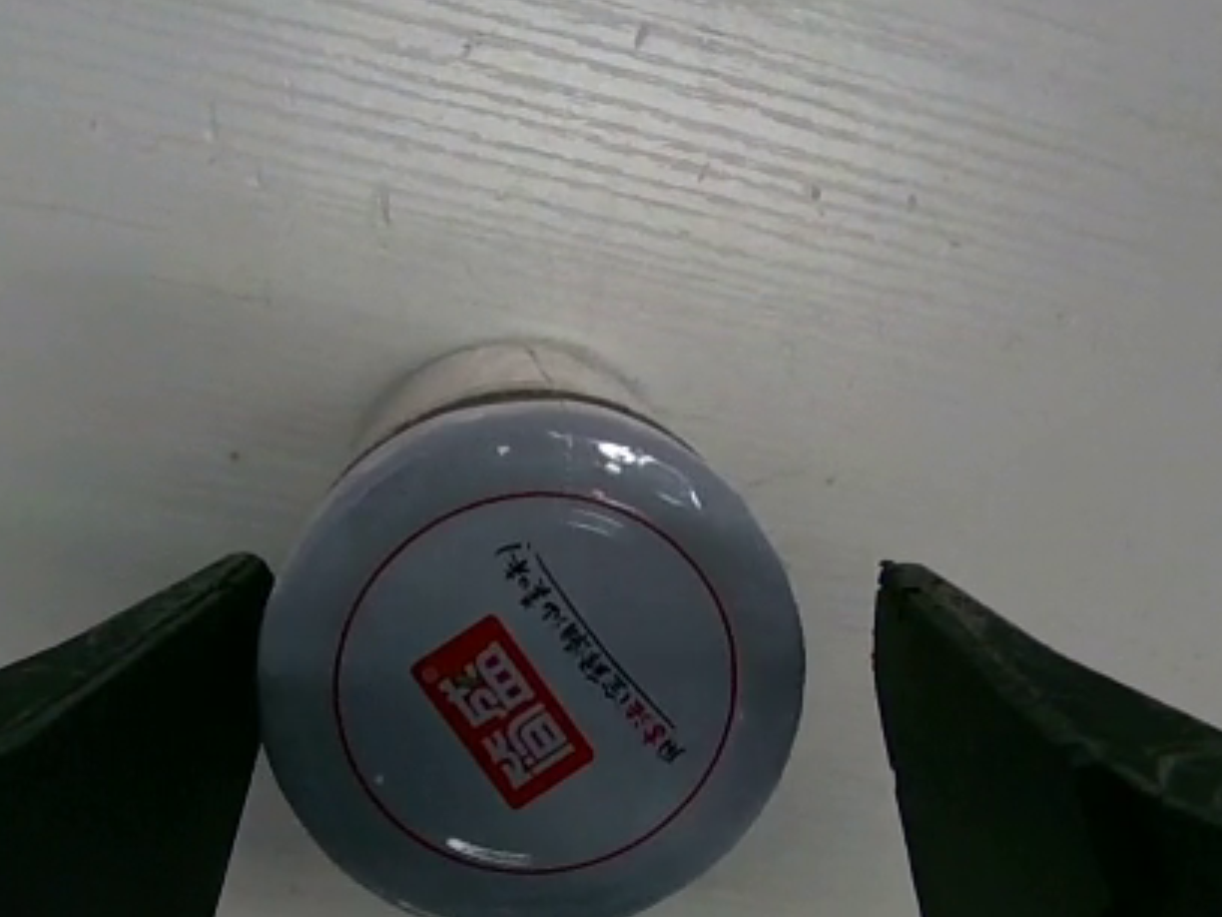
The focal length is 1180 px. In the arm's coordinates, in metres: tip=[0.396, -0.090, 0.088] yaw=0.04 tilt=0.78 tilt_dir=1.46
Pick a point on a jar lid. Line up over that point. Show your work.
Jar lid: at (531, 666)
Spot straight below the gripper: (570, 587)
Error right in the image ≈ -0.006 m
Error up in the image ≈ -0.004 m
Image right, in the arm's axes = (cos(yaw), sin(yaw)) = (cos(0.04), sin(0.04)) = (0.999, 0.040)
Image up, in the arm's axes = (-sin(yaw), cos(yaw)) = (-0.040, 0.999)
Move = error right · image right + error up · image up = -0.006 · (0.999, 0.040) + (-0.004) · (-0.040, 0.999) = (-0.006, -0.004) m
Goal = tip + move = (0.396, -0.090) + (-0.006, -0.004) = (0.390, -0.094) m
Distance to move = √((-0.006)² + (-0.004)²) = 0.007 m
Lined up before the move (within 0.02 m)? 0.007 < 0.02, so yes
